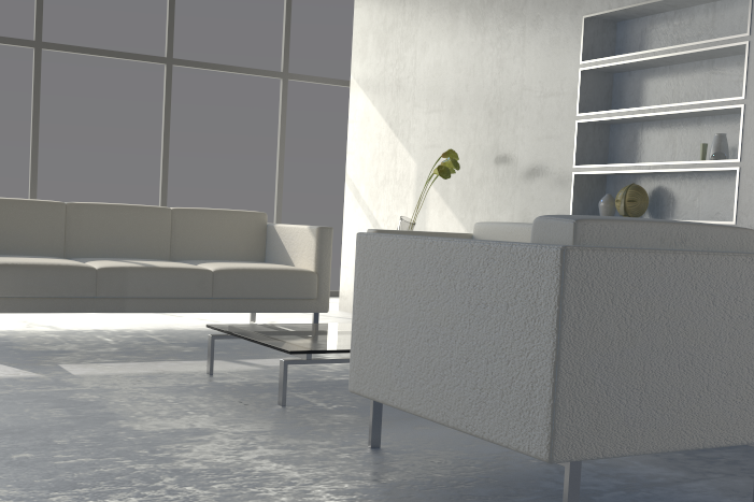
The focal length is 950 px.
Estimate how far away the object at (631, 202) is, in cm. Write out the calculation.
Endpoints: (632, 183), (632, 217)
Physical span ~ 16.1 cm
Span in the image = 217 - 183 = 34 px
Distance from the camera = focal length * physical span / span in the image = 950 * 16.1 / 34 = 449.9 cm
